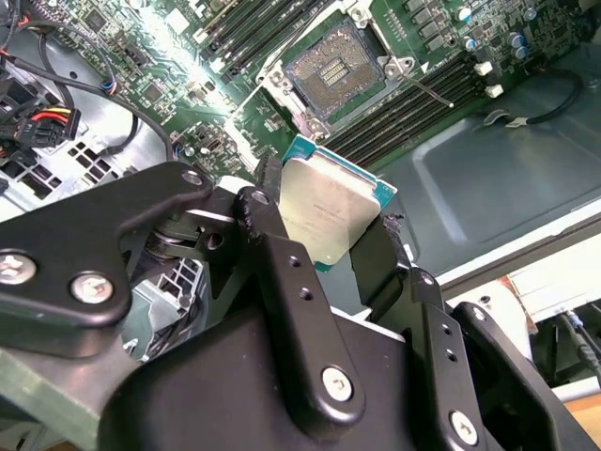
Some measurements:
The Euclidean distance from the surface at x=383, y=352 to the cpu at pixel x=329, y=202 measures 0.072 m.
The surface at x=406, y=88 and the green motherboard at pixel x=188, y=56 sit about 0.164 m from each other.
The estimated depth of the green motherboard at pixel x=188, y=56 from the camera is 0.272 m.
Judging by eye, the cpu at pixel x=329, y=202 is 0.146 m from the camera.
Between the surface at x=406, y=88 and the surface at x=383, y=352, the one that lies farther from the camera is the surface at x=406, y=88.
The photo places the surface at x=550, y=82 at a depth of 0.259 m.
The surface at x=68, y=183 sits 0.284 m from the camera.
